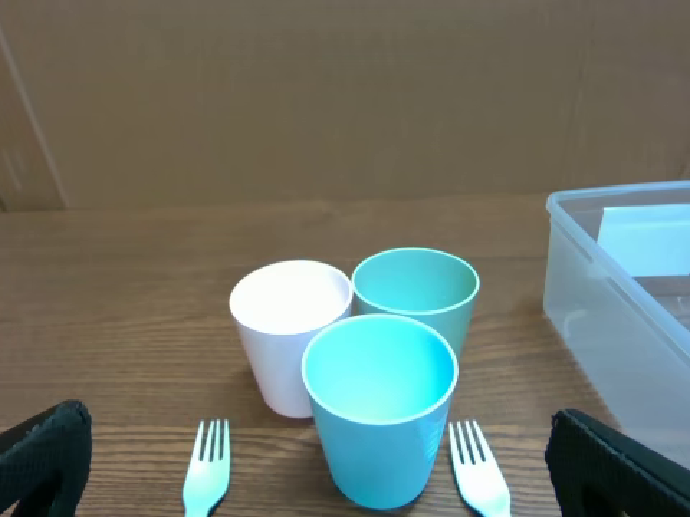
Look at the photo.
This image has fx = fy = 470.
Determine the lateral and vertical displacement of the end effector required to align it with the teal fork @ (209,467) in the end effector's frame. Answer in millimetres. Move the gripper 67mm to the left and 158mm down.
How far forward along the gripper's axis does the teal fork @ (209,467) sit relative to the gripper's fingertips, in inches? Close to 4.8in.
